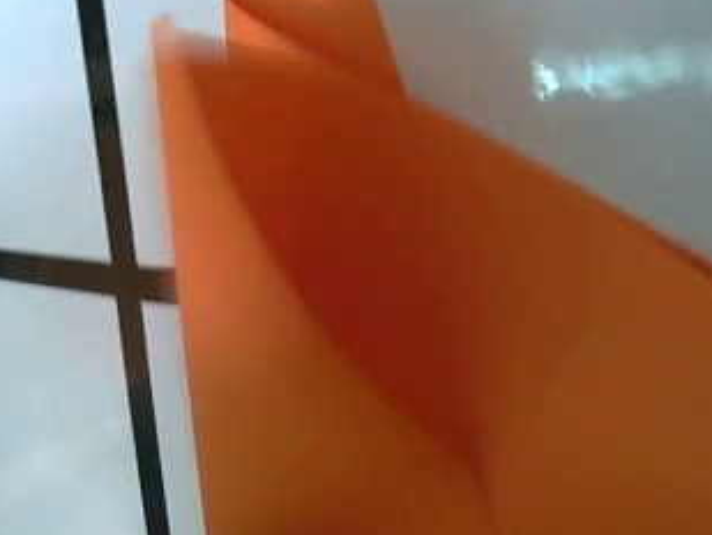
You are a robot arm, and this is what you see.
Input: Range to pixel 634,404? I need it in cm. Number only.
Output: 7
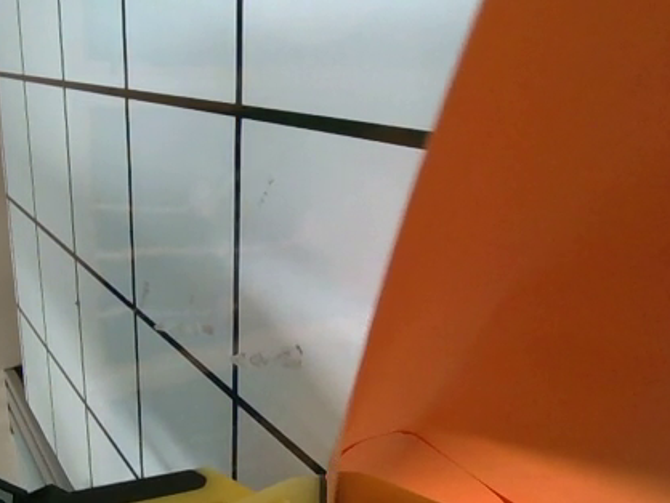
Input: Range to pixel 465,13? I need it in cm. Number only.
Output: 12
